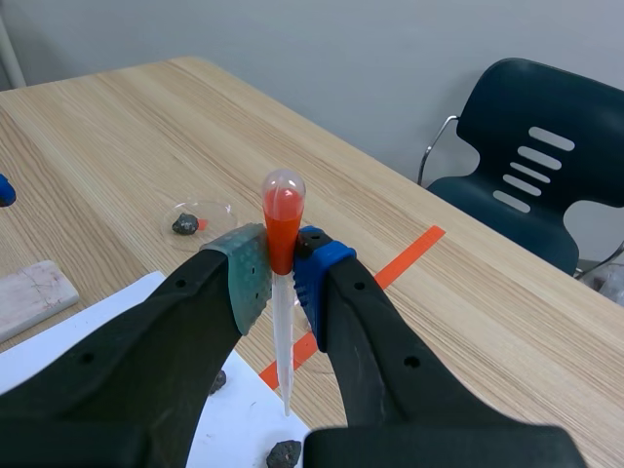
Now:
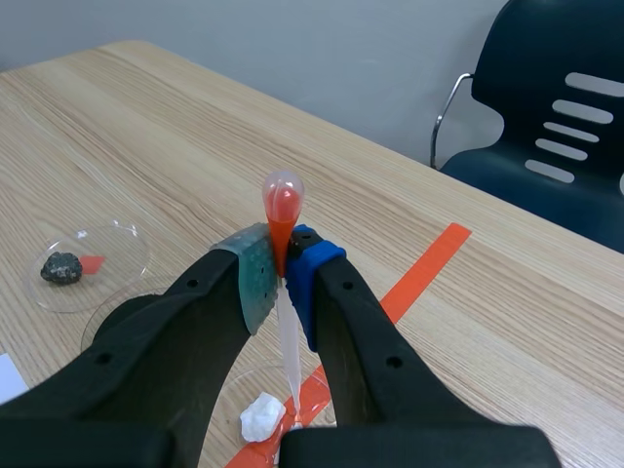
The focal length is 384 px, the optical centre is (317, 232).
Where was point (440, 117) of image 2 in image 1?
[429, 147]
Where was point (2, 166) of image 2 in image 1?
[120, 149]
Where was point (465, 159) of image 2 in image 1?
[446, 183]
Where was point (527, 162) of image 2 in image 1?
[495, 192]
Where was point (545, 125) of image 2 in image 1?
[511, 164]
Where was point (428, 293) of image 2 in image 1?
[415, 265]
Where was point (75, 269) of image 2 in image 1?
[195, 225]
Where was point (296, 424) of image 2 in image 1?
hidden
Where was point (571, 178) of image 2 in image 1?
[528, 209]
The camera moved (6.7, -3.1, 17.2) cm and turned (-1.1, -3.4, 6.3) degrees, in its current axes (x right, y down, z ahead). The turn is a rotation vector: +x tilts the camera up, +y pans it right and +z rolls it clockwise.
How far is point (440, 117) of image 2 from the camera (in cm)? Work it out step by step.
In image 1: (429, 147)
Lens distortion: small
Without the rotation = (429, 147) rotated by (1.1, 3.4, -6.3) degrees = (444, 124)
Parallax in y = 124 - 117 = 7 px, too small to triangulate
Depth ≈ 84.2 cm
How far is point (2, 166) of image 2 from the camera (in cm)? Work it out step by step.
In image 1: (120, 149)
Lens distortion: too large to triangulate
Depth ≈ 40.4 cm
